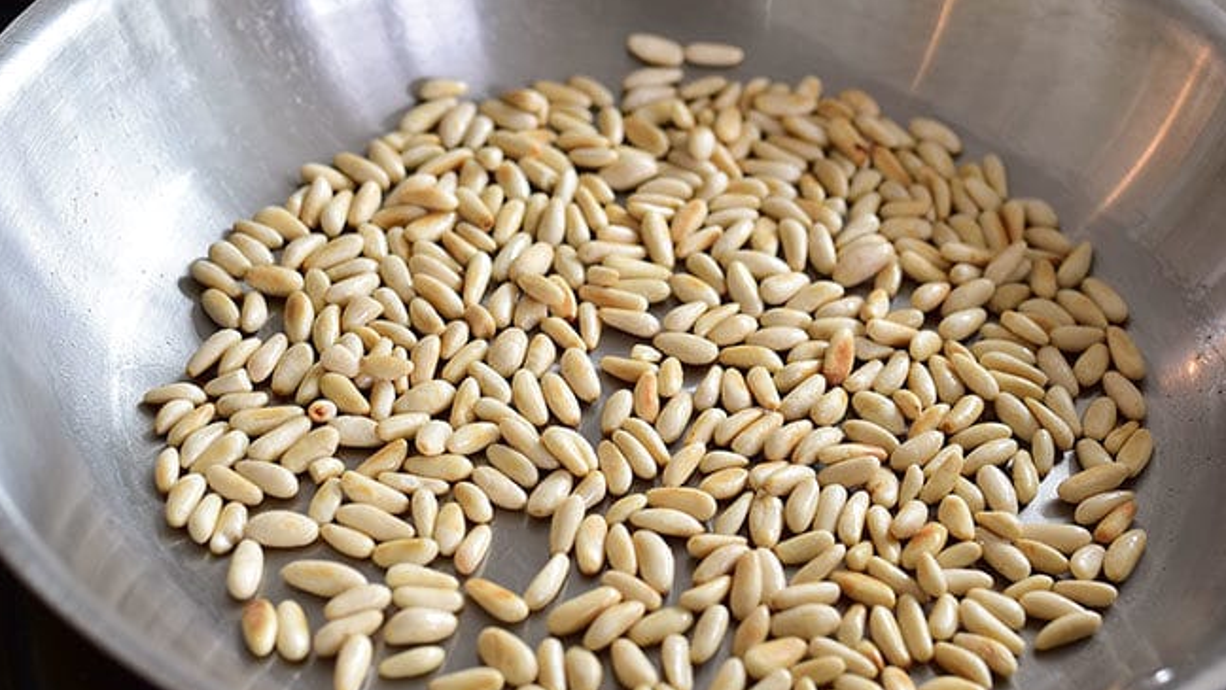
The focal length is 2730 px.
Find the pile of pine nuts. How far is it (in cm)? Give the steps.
Pixel: (704, 450)
Edges: (144, 397), (1151, 450)
Apparent span = √((1151 - 144)² + (450 - 397)²) = 1008 px
True span ≈ 18.0 cm
Depth = focal length · true span / apparent span = 2730 · 18.0 / 1008 = 48.8 cm
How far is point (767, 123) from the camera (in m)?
0.547
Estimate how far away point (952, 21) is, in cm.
55.0
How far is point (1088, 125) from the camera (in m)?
0.537
